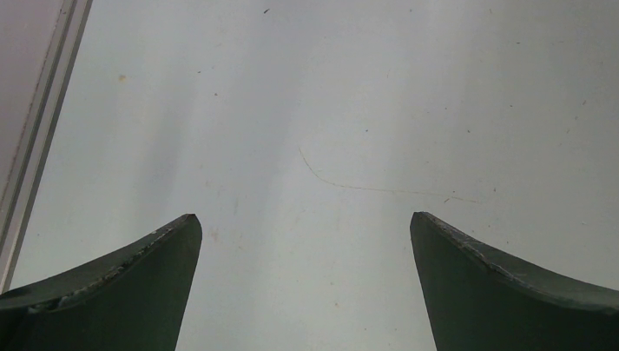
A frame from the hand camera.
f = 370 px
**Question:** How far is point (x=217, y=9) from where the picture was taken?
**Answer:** Point (x=217, y=9) is at a depth of 0.359 metres.

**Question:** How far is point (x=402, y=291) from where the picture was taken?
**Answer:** Point (x=402, y=291) is at a depth of 0.320 metres.

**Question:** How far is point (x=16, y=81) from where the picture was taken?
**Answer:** Point (x=16, y=81) is at a depth of 0.372 metres.

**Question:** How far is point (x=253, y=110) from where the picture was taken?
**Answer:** Point (x=253, y=110) is at a depth of 0.344 metres.

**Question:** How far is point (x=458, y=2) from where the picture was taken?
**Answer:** Point (x=458, y=2) is at a depth of 0.355 metres.

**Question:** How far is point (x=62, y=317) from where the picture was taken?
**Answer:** Point (x=62, y=317) is at a depth of 0.067 metres.

